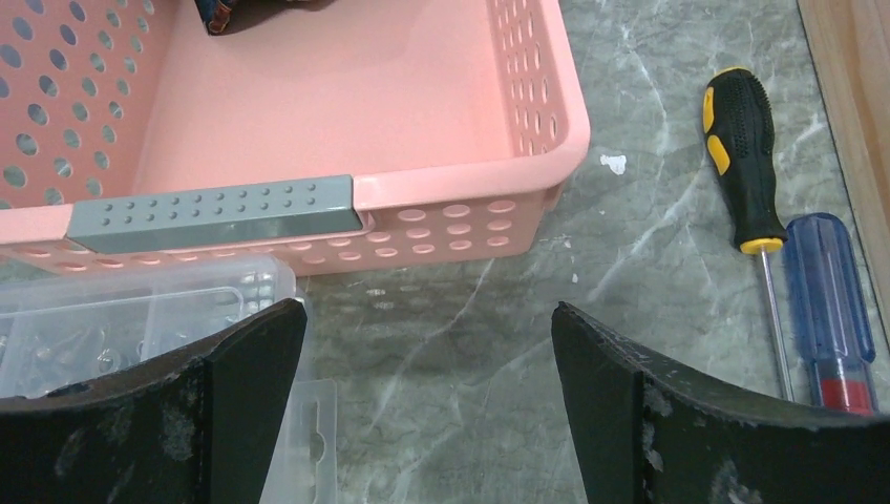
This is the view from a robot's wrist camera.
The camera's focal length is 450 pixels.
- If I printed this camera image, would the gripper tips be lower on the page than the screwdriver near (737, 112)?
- yes
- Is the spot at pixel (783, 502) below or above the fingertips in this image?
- below
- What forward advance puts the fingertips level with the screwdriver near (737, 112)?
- approximately 8.8 cm
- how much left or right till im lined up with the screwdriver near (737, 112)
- right by 13.0 cm
